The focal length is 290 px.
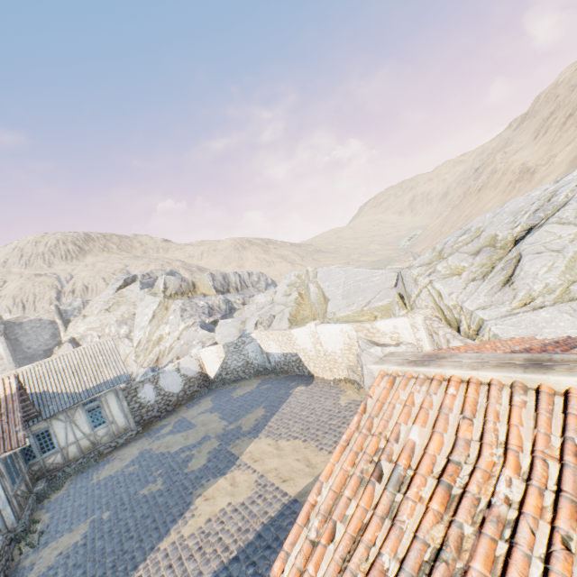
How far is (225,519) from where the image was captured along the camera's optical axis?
28.0ft

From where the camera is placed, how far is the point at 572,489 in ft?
6.05

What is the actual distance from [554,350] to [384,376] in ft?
6.57

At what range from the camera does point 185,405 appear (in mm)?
20688

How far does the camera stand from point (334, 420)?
1168 cm

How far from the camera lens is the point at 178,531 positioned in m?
8.73

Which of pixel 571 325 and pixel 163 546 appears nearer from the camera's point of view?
pixel 571 325

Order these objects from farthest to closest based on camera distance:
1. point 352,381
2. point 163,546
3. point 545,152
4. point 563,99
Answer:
point 563,99 → point 545,152 → point 352,381 → point 163,546

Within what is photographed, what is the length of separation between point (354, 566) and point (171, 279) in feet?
146

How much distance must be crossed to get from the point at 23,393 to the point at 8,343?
37.2 metres

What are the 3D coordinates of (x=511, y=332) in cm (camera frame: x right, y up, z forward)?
(592, -116, 765)

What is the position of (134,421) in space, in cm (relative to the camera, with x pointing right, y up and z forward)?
(-996, -861, 1869)

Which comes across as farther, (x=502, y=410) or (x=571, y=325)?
(x=571, y=325)

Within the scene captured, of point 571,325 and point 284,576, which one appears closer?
point 284,576

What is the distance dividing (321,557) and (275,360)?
18309 mm

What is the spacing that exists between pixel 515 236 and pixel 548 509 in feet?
39.7

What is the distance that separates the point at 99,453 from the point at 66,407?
11.1 ft

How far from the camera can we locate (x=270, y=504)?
848 centimetres

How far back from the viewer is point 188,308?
114ft

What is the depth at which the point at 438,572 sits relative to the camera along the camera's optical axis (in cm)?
188

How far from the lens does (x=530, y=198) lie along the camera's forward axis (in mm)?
12883

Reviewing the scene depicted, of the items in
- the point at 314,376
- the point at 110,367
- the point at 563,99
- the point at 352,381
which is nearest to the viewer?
the point at 352,381

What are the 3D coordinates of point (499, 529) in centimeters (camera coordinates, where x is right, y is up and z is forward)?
(139, -159, 190)
